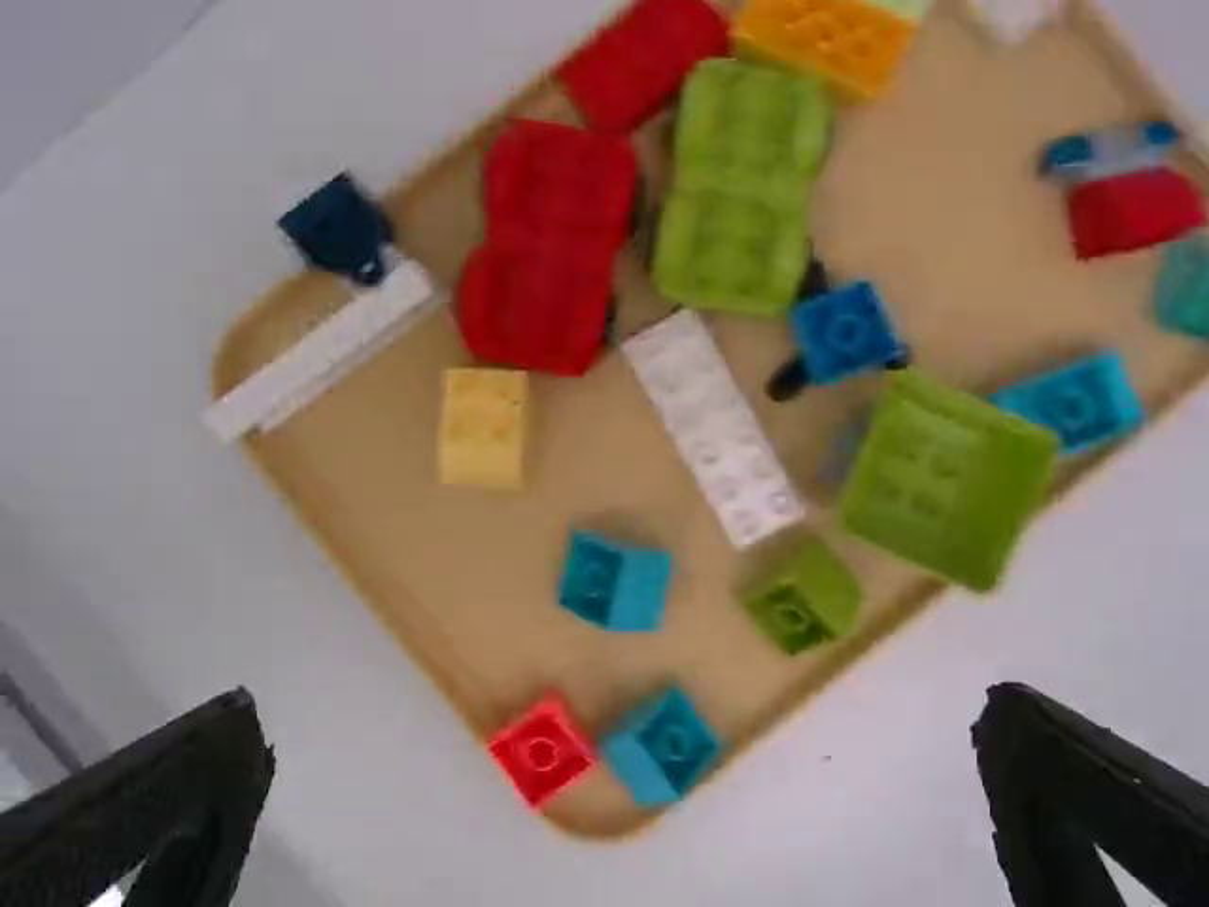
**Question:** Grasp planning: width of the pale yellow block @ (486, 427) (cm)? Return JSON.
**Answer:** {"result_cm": 3.6}

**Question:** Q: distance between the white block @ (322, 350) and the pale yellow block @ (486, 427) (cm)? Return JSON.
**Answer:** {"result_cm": 6.6}

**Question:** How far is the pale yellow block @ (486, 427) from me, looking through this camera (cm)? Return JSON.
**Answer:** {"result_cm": 28.8}

